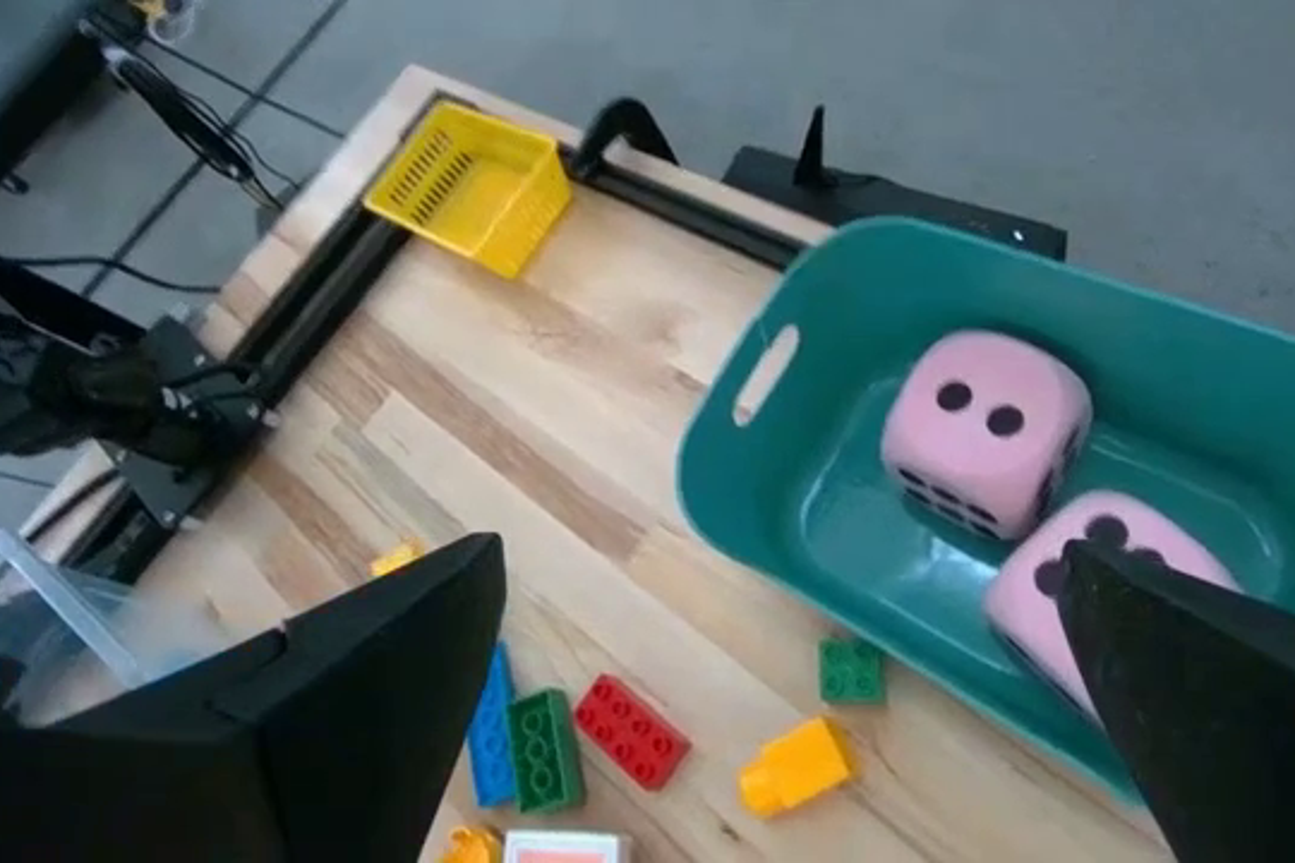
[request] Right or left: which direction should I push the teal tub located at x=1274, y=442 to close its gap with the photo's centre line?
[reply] left
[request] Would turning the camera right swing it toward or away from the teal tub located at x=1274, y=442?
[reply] toward
